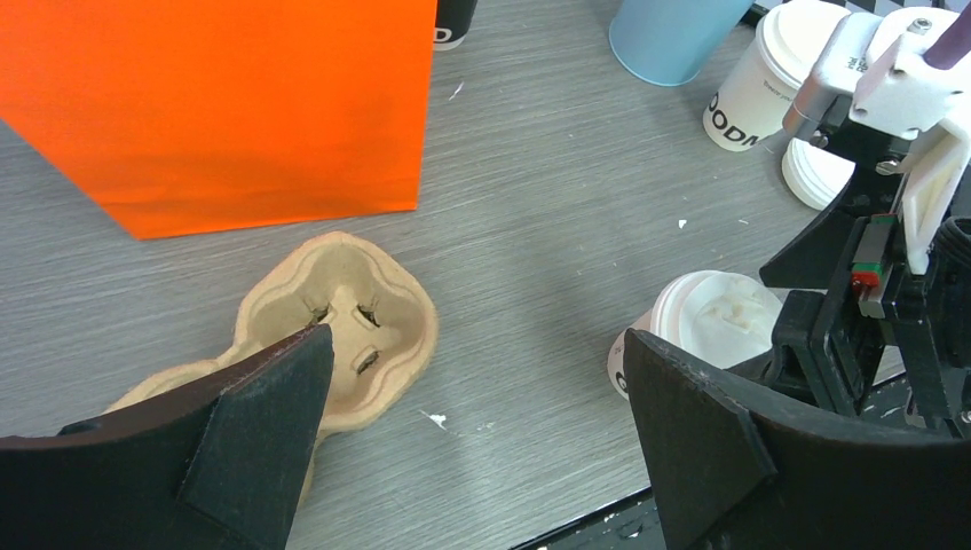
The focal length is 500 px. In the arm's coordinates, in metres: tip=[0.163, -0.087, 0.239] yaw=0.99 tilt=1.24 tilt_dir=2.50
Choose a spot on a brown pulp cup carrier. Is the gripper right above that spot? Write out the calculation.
Brown pulp cup carrier: at (338, 285)
Going straight down, the gripper lands at: (427, 412)
Error right in the picture ≈ -0.066 m
Error up in the picture ≈ 0.077 m
Picture right, in the arm's axes = (cos(yaw), sin(yaw)) = (cos(0.99), sin(0.99)) = (0.549, 0.836)
Picture up, in the arm's axes = (-sin(yaw), cos(yaw)) = (-0.836, 0.549)
Move = error right * picture right + error up * picture up = -0.066 * (0.549, 0.836) + 0.077 * (-0.836, 0.549) = (-0.101, -0.013) m
Target = tip + move = (0.163, -0.087) + (-0.101, -0.013) = (0.062, -0.100) m
Distance to move = sqrt((-0.101)^2 + (-0.013)^2) = 0.102 m
Lined up (within 0.02 m)? 0.102 >= 0.02, so no
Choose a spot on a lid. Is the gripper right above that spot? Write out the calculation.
Lid: at (797, 25)
Going straight down, the gripper lands at: (427, 412)
Error right in the picture ≈ 0.275 m
Error up in the picture ≈ 0.290 m
Picture right, in the arm's axes = (cos(yaw), sin(yaw)) = (cos(0.99), sin(0.99)) = (0.549, 0.836)
Picture up, in the arm's axes = (-sin(yaw), cos(yaw)) = (-0.836, 0.549)
Move = error right * picture right + error up * picture up = 0.275 * (0.549, 0.836) + 0.290 * (-0.836, 0.549) = (-0.091, 0.389) m
Target = tip + move = (0.163, -0.087) + (-0.091, 0.389) = (0.072, 0.302) m
Distance to move = sqrt((-0.091)^2 + 0.389^2) = 0.400 m
Lined up (within 0.02 m)? 0.400 >= 0.02, so no
